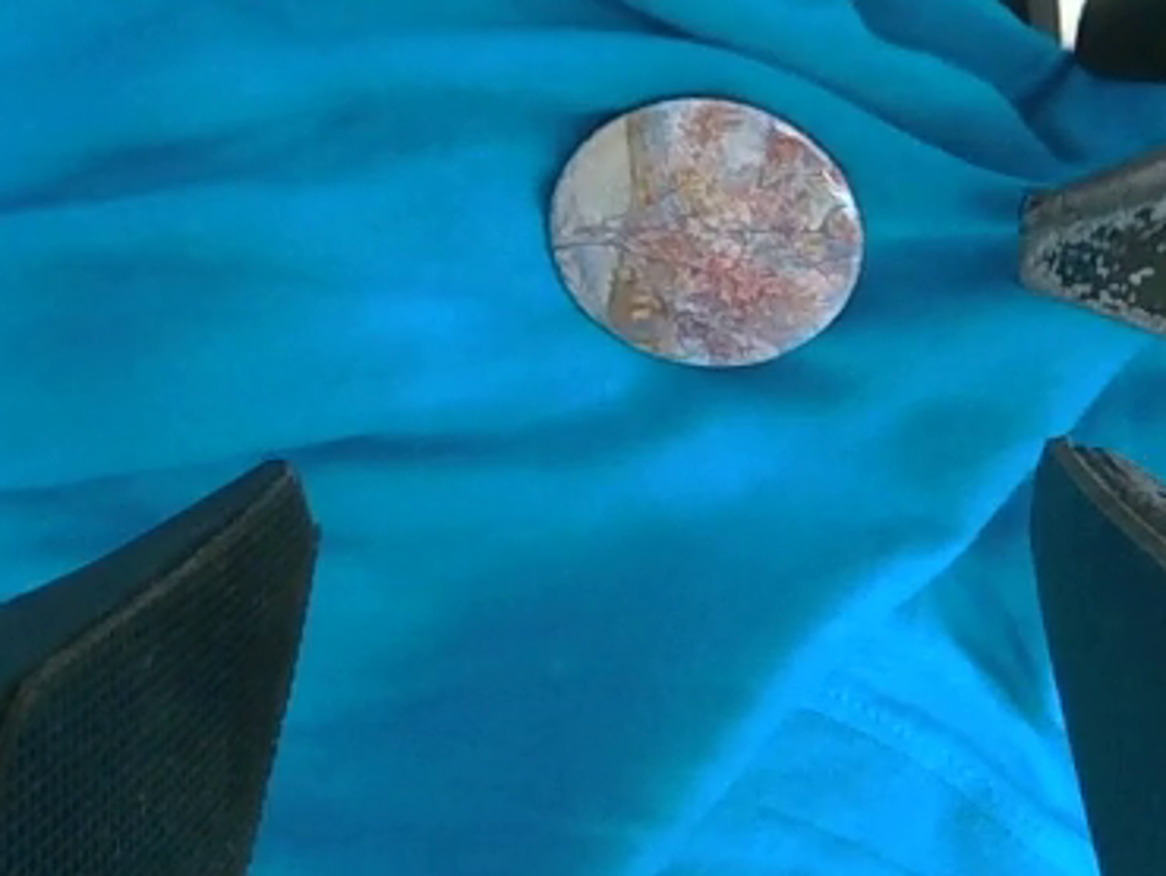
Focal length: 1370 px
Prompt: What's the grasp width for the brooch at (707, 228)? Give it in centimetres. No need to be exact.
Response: 4

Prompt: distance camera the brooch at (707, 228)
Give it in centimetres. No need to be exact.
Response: 19

